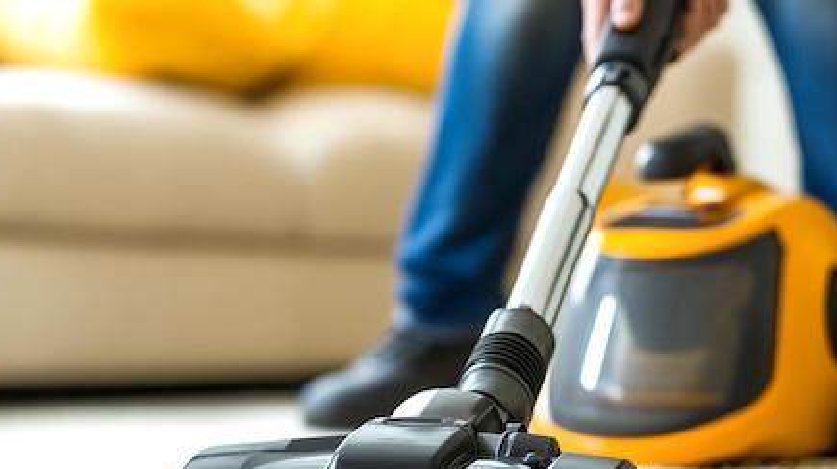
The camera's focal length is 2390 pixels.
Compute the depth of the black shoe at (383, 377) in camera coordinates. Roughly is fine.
Looks like 220 centimeters.
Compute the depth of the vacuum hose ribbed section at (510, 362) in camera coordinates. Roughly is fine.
Looks like 145 centimeters.
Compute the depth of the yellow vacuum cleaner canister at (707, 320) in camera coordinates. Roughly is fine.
Looks like 188 centimeters.
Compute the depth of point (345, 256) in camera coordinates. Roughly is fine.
Looks like 272 centimeters.
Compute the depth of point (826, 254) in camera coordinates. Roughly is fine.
Looks like 190 centimeters.
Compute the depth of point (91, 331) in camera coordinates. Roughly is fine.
Looks like 253 centimeters.
